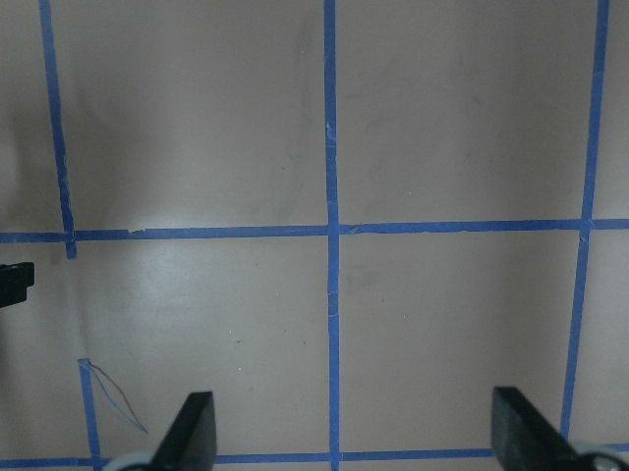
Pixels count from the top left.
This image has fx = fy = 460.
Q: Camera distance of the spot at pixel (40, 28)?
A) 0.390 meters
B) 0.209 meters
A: A)
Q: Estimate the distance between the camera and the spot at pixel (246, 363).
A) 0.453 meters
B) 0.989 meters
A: A)
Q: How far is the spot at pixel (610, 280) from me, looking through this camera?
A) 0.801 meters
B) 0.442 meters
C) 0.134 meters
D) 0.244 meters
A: B)
